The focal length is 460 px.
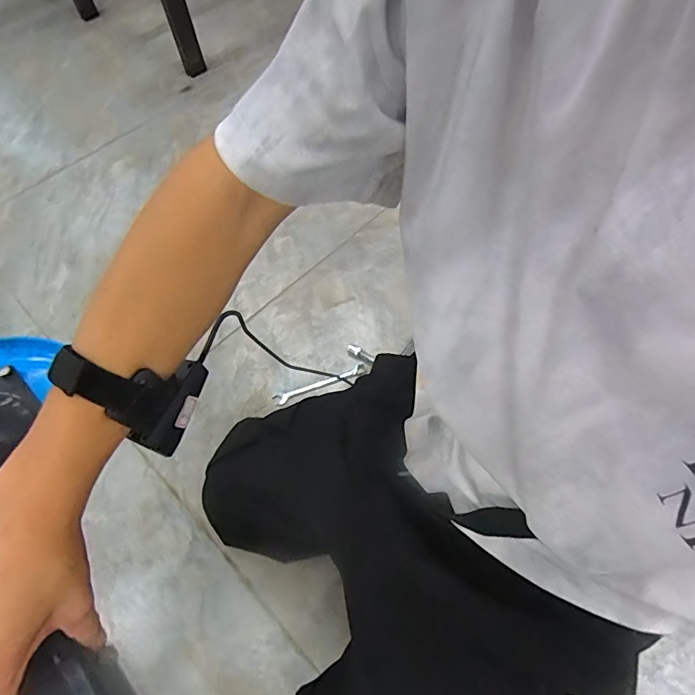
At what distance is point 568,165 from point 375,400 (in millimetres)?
373

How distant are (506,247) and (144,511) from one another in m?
0.709

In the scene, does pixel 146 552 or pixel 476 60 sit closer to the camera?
pixel 476 60

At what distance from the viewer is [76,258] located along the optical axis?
1.125m

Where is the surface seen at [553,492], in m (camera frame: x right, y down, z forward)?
(0.136, 0.095, 0.303)

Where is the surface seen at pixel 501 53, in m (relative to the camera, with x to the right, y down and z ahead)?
(0.067, -0.127, 0.200)

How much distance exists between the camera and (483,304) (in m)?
0.303

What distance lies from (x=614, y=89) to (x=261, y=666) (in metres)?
0.758

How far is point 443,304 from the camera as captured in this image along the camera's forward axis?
30.7 centimetres

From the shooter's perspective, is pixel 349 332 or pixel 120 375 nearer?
pixel 120 375

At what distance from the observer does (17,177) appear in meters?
1.281

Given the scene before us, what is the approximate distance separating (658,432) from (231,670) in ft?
2.184

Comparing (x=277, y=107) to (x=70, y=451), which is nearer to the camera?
(x=277, y=107)

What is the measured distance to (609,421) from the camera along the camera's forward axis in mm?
244

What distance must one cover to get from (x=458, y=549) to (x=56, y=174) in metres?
1.388

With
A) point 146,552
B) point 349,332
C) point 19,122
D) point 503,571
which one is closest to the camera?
point 503,571

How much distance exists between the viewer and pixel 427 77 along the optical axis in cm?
22.2

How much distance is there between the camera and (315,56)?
0.756 ft

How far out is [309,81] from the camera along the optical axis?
0.233 m

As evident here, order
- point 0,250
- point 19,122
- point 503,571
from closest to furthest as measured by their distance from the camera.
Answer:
point 503,571, point 0,250, point 19,122

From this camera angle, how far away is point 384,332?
0.913m

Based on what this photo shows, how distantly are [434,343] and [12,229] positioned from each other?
1.239m

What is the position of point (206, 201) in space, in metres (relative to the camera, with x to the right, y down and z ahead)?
(-0.080, -0.083, 0.260)
